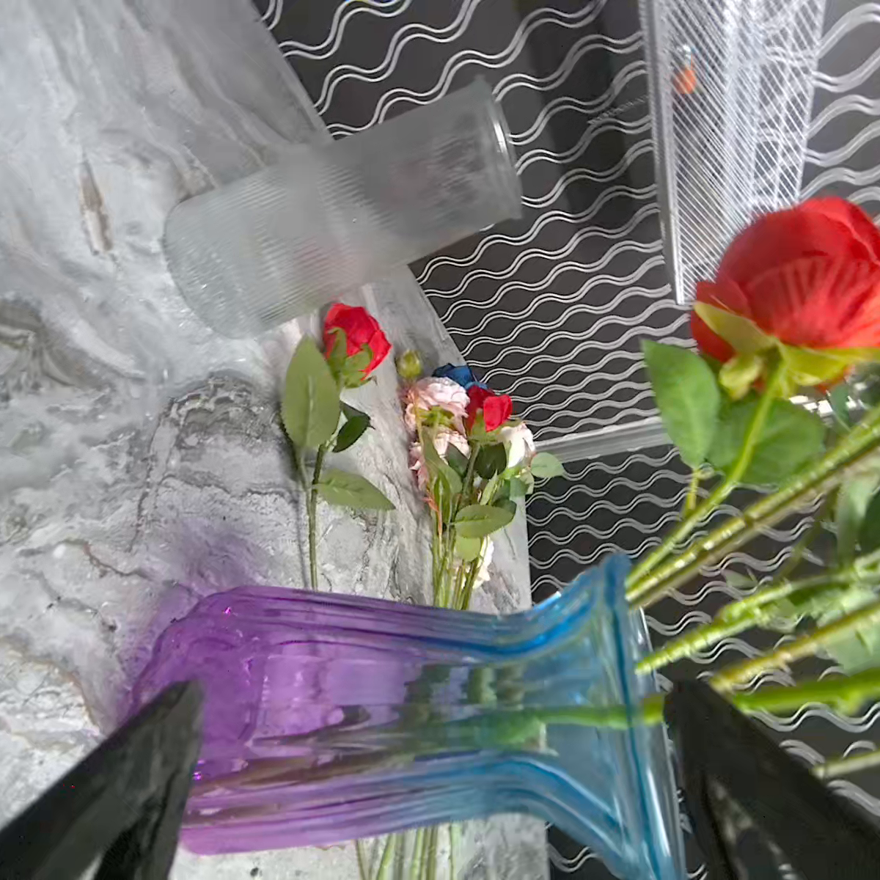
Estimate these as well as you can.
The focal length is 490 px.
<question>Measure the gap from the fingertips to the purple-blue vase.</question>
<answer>11.7 cm.</answer>
